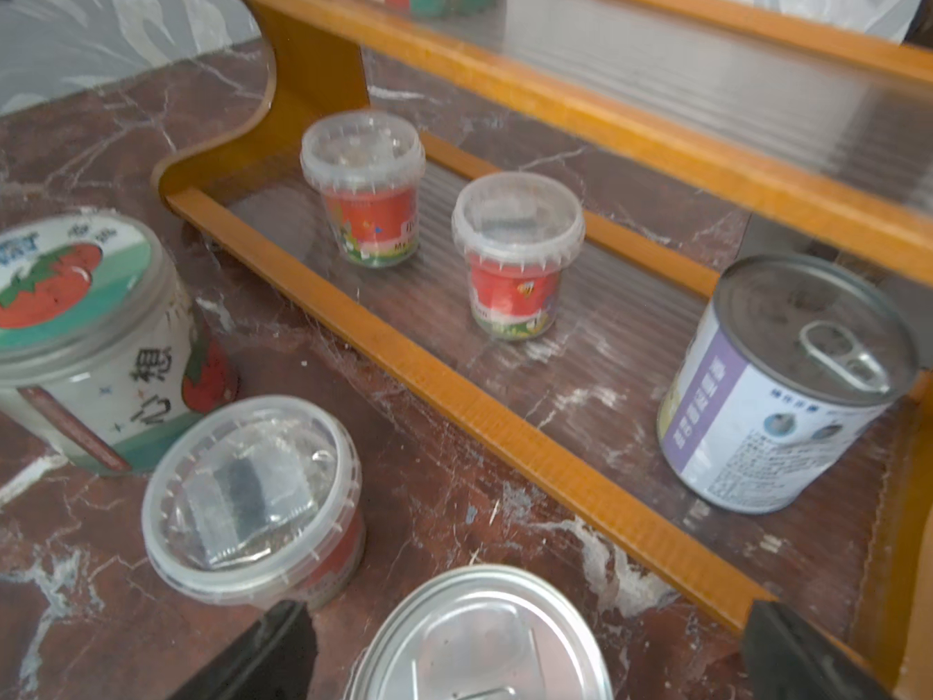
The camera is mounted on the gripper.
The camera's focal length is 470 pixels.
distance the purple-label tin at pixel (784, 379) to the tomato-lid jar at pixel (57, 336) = 0.26 meters
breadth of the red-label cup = 0.06 meters
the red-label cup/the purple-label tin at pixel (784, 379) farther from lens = The red-label cup
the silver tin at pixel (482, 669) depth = 0.14 meters
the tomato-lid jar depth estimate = 0.17 meters
